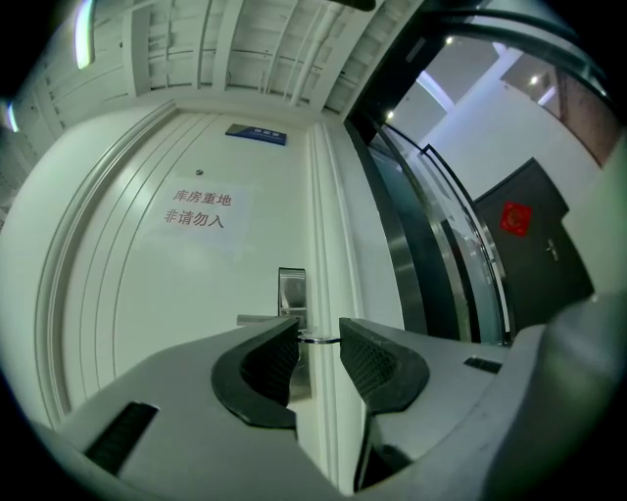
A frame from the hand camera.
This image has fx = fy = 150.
(1) How far do you reckon the spot at column 352, row 279 is from the lock plate seen at column 291, row 291?
Solution: 158 millimetres
(2) What depth does the camera see the lock plate seen at column 291, row 291 at?
Solution: 358 millimetres
(3) So how far away from us is the spot at column 230, row 214 in this picture?
Solution: 383 millimetres
(4) At what distance from the camera does the spot at column 342, row 276 appear?
Solution: 372 millimetres
(5) From where the camera stands, is the spot at column 393, row 226 or the spot at column 429, row 270 closer?
Solution: The spot at column 429, row 270
(6) I'd like the distance from the camera to the spot at column 255, row 288.
Solution: 333 millimetres
